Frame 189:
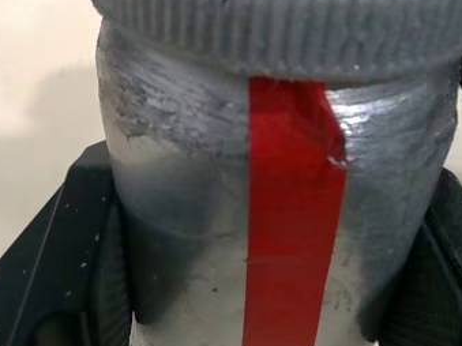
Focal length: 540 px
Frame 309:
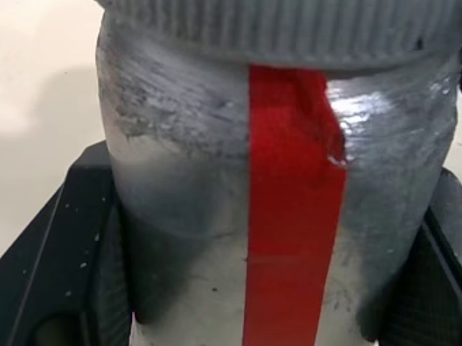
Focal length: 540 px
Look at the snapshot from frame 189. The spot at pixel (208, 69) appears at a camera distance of 0.054m.
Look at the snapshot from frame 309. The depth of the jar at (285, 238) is 0.061m.
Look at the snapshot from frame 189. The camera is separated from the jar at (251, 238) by 0.061m.
